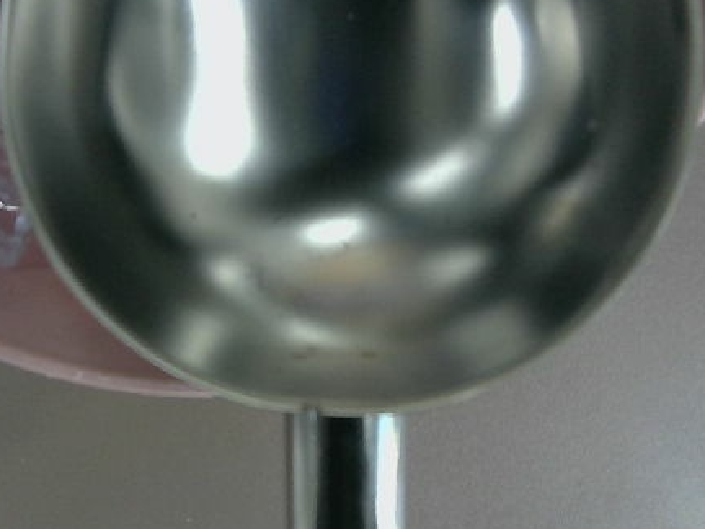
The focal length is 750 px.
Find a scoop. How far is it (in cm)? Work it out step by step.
Position in the image: (353, 93)
Edge pixels: (35, 223), (656, 223)
Apparent size = 656 − 35 = 621 px
Actual size ≈ 9.9 cm
Depth = focal length × actual size ÷ apparent size = 750 × 9.9 ÷ 621 = 12.0 cm
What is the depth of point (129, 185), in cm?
11.5
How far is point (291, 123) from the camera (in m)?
0.116
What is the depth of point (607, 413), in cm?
27.7
